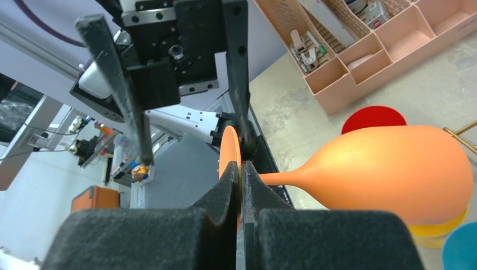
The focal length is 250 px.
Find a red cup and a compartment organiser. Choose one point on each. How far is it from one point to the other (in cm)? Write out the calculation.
Red cup: at (373, 115), depth ≈ 35.3 cm
Compartment organiser: at (404, 33), depth ≈ 50.6 cm
Difference in the image plane ≈ 24.0 cm
Depth difference = 50.6 − 35.3 = 15.3 cm
Straight-line distance = √(difference in the image plane² + depth difference²) = √(24.0² + 15.3²) = 28.5 cm
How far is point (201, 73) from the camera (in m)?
0.260
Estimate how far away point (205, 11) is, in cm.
20.7
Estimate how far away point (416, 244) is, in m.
0.375
